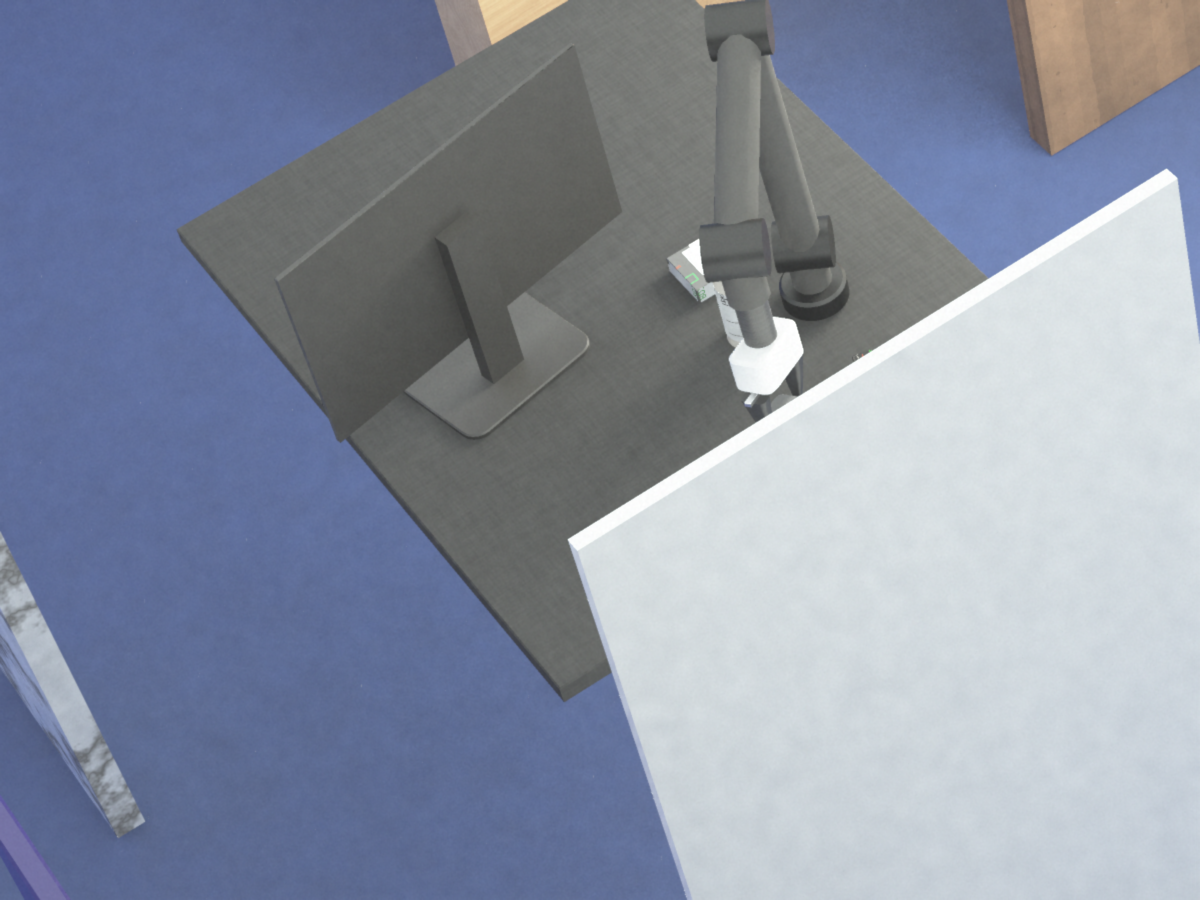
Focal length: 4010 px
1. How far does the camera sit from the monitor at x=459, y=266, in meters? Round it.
roughly 5.1 metres
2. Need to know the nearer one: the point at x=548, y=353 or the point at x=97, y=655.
the point at x=548, y=353
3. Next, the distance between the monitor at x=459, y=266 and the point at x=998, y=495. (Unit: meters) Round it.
roughly 0.8 metres
